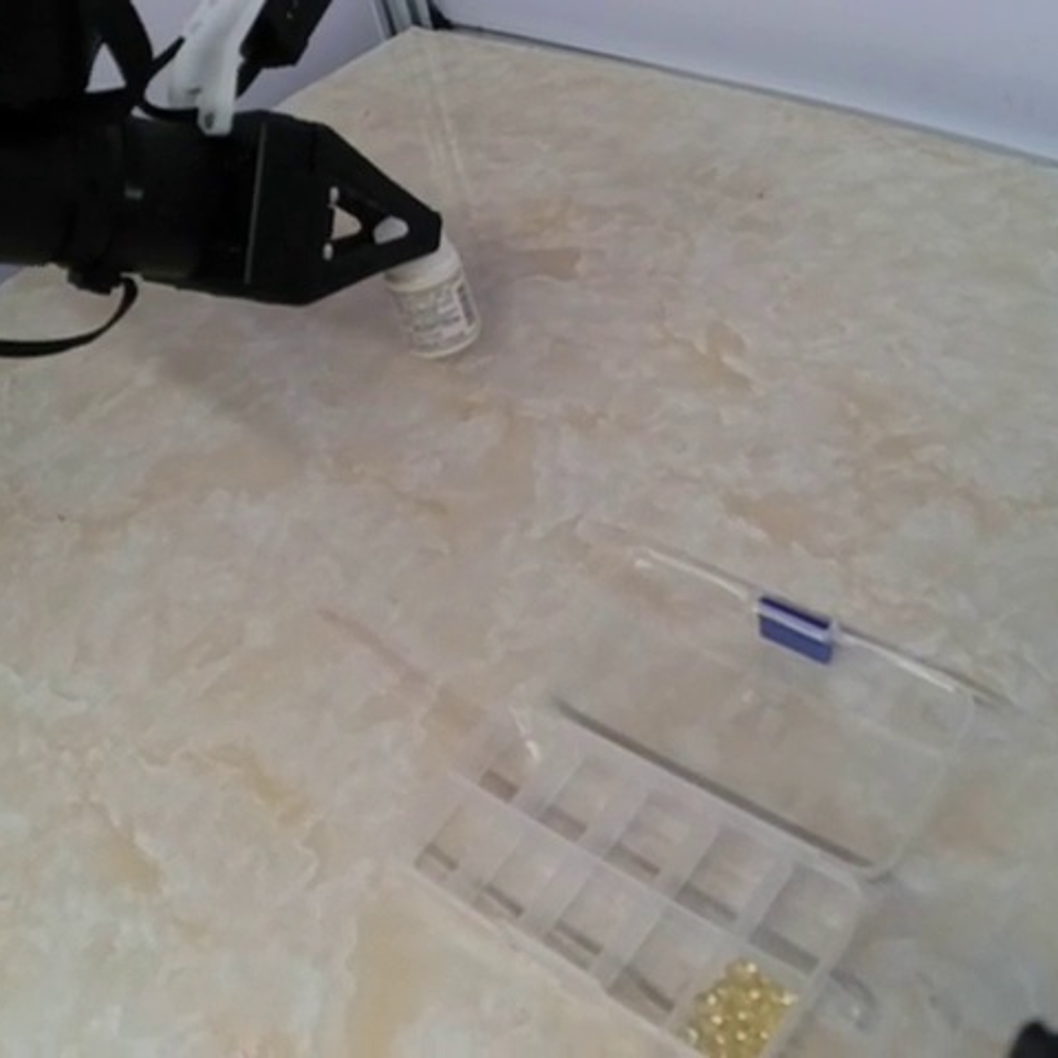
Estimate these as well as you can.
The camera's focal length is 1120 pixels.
the small white bottle_width ... 0.032 m
more remote of the small white bottle and the containers ... The small white bottle
